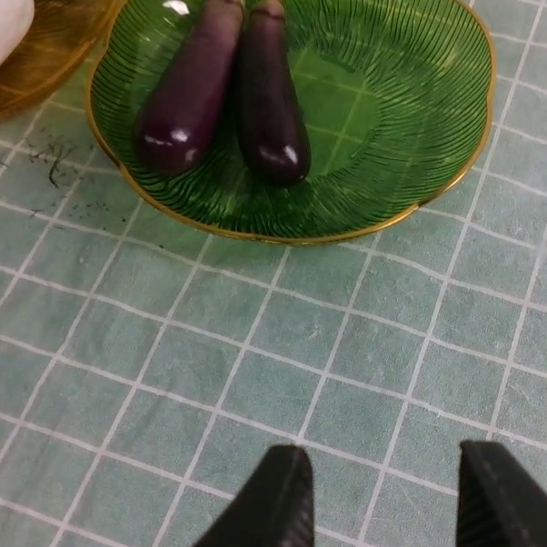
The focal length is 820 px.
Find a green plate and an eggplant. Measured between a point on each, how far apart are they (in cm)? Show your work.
Green plate: at (392, 54), depth ~ 56.2 cm
Eggplant: at (178, 117), depth ~ 48.2 cm
Gap across the image ~ 14.1 cm
Depth gap = 56.2 - 48.2 = 8.0 cm
Distance = sqrt(gap across the image**2 + depth gap**2) = sqrt(14.1**2 + 8.0**2) = 16.2 cm
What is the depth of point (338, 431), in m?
0.439
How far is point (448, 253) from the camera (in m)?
0.490
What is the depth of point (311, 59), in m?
0.562
